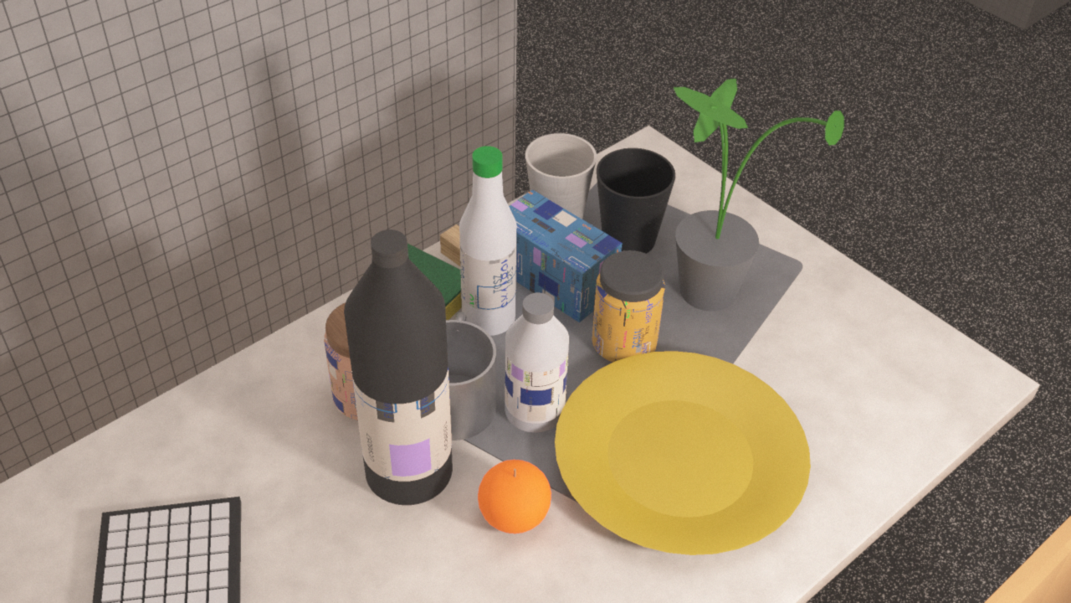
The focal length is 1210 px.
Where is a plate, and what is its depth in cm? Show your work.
Location: (683, 453)
Edge pixels: (555, 439), (810, 466)
Size in the image = sqrt((810 - 555)**2 + (466 - 439)**2) = 256 px
Physical size ~ 25.6 cm
Distance from the camera = focal length * physical size / size in the image = 1210 * 25.6 / 256 = 121.0 cm
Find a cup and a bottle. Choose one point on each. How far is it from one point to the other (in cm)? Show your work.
Cup: at (633, 180), depth ~ 144.4 cm
Bottle: at (400, 375), depth ~ 104.8 cm
Difference across the image ~ 31.5 cm
Depth difference = 144.4 - 104.8 = 39.6 cm
Straight-line distance = sqrt(difference across the image**2 + depth difference**2) = sqrt(31.5**2 + 39.6**2) = 50.6 cm
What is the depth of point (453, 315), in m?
1.369
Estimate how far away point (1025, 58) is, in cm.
320.0
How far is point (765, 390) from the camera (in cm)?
127.0
